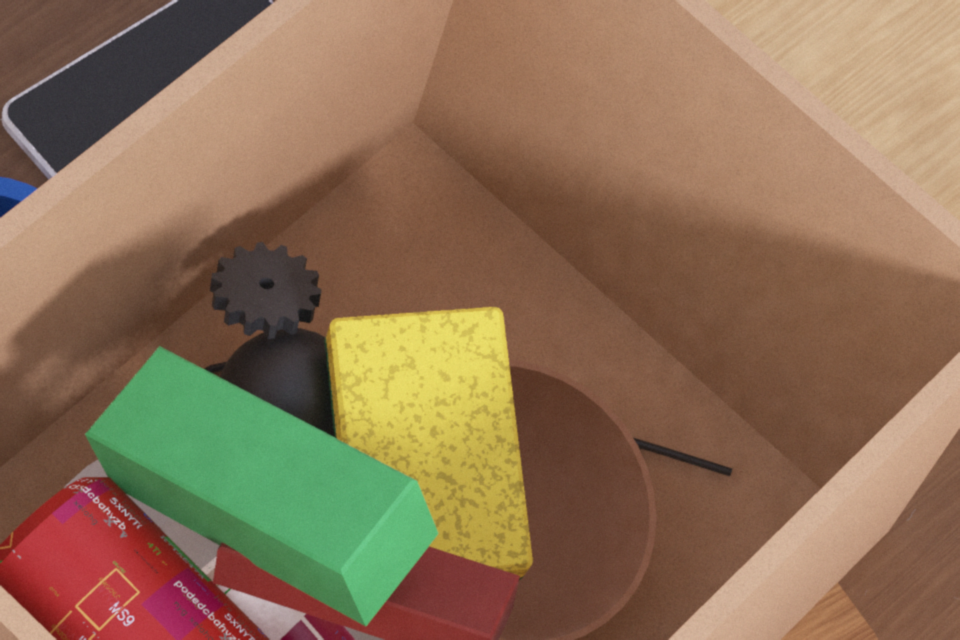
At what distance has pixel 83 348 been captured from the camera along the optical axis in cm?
147.8

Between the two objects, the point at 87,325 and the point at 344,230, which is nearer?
the point at 87,325

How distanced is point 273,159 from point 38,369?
139 millimetres

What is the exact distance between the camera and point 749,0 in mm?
2661

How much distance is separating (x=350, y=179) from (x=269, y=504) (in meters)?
0.344

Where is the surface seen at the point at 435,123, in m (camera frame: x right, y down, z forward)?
(-0.021, -0.091, 1.615)

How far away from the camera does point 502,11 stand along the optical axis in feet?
4.977

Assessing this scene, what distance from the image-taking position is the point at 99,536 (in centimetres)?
131.0

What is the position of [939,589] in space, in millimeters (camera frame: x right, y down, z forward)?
(207, 121, 1567)

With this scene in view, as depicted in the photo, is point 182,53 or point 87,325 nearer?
point 87,325

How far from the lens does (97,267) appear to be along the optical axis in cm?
141.5

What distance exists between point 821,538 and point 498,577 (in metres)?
0.129

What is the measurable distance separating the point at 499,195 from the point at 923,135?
1.072 meters

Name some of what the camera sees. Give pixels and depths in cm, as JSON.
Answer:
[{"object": "sponge", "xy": [438, 421], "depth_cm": 143.7}]

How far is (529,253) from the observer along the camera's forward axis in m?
1.607

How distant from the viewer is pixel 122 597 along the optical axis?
4.273ft

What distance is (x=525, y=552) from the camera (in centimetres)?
142.6

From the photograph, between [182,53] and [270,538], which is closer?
[270,538]
